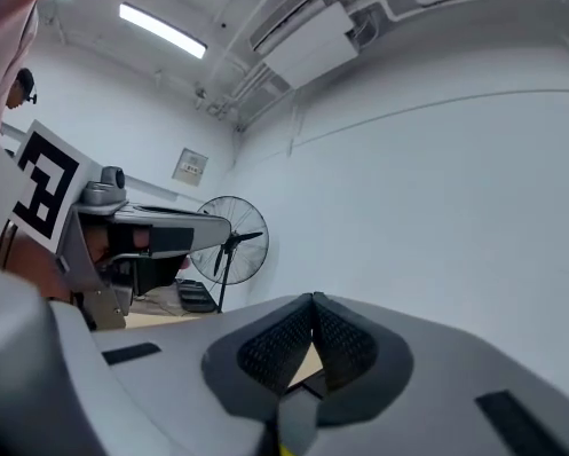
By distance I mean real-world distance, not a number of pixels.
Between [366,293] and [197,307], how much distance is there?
198.9cm

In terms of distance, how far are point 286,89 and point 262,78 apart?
356 millimetres

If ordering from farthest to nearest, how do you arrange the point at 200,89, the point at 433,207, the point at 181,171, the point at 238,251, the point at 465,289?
1. the point at 181,171
2. the point at 200,89
3. the point at 238,251
4. the point at 433,207
5. the point at 465,289

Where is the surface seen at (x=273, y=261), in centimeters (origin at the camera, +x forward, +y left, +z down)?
(142.0, 9.5, 27.5)

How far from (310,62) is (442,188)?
1.533 m

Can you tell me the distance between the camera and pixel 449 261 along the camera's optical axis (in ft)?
1.681

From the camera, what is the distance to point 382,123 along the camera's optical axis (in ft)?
2.818

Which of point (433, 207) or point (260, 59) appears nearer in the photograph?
point (433, 207)

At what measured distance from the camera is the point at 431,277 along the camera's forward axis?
563 millimetres

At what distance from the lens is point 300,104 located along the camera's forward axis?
1.646m

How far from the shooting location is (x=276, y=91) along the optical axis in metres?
1.849

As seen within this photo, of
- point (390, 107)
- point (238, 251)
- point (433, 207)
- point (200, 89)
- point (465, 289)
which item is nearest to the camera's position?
point (465, 289)

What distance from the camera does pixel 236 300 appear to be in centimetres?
173.5

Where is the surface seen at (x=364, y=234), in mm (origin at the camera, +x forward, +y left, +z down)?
(859, -425, 40)

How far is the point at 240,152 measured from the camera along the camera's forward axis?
2658mm

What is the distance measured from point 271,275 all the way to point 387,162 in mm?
1164

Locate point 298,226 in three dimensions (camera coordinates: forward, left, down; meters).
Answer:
(1.274, -0.100, -0.011)

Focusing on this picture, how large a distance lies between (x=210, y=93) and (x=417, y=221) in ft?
9.573

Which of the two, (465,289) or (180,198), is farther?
(180,198)

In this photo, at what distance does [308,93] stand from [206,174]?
1.943 m

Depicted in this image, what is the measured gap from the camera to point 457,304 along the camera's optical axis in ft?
1.497

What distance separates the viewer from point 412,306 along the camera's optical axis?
60.2 centimetres

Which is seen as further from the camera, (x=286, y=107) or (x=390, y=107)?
(x=286, y=107)
